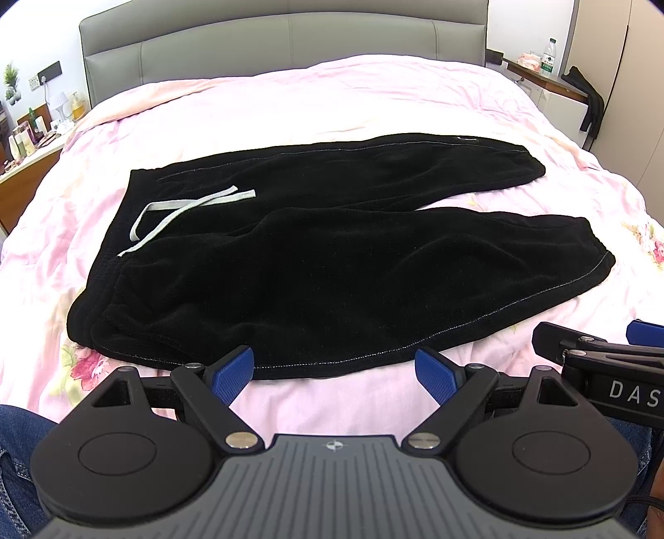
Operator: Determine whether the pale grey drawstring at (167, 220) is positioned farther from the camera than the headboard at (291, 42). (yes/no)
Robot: no
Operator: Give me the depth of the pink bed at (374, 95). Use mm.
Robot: 785 mm
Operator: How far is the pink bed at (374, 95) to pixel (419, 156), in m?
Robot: 0.365 m
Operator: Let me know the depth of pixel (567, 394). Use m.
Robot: 0.068 m
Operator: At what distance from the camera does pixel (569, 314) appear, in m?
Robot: 0.332 m
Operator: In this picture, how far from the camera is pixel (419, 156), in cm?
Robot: 56.2 cm
